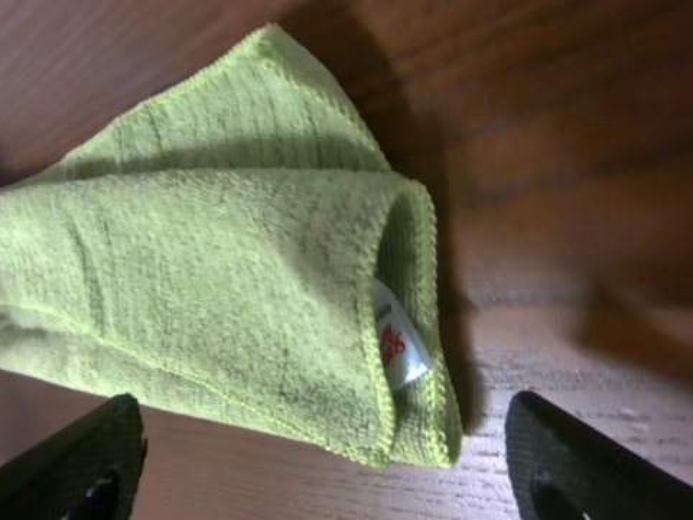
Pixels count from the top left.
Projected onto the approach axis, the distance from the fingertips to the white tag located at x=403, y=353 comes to 2.9 cm.
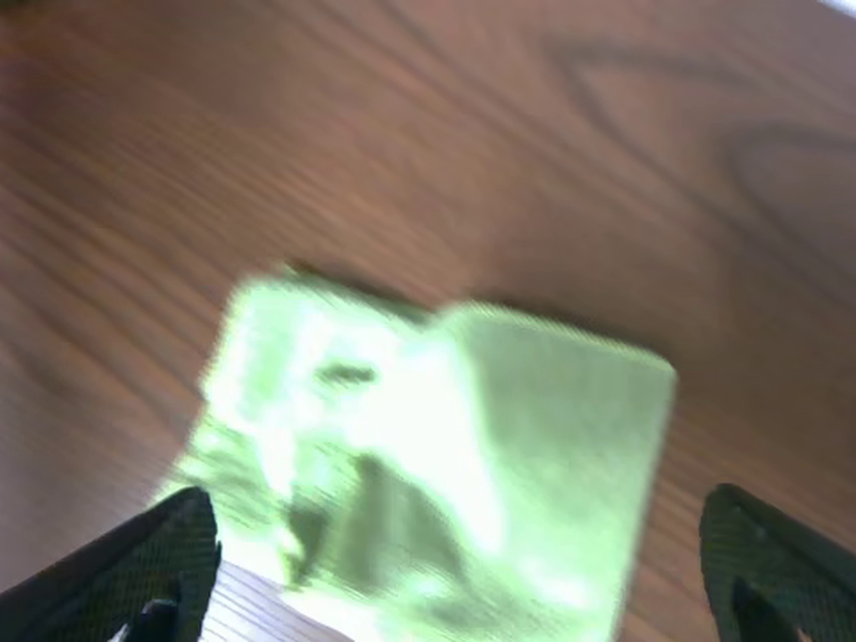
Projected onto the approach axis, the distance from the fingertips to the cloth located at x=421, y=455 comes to 9.9 cm.
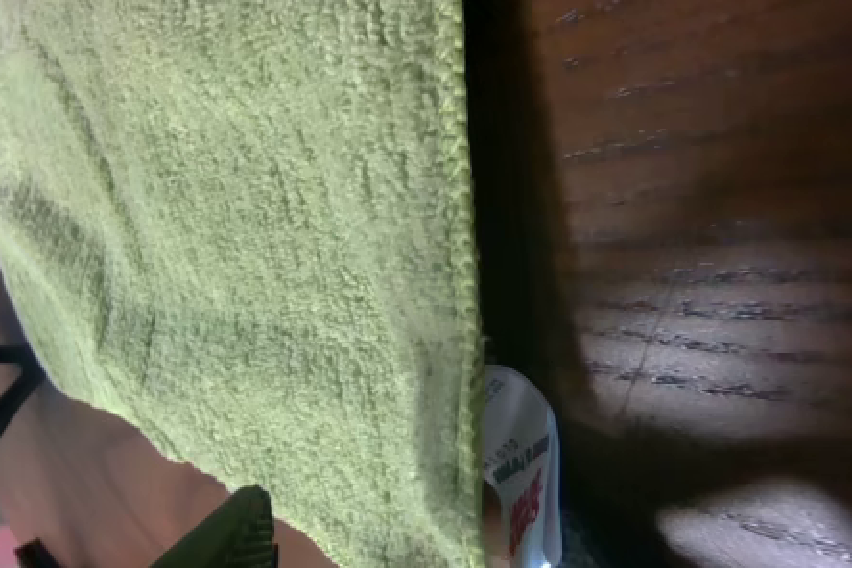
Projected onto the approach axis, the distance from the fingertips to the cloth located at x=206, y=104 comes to 5.5 cm.
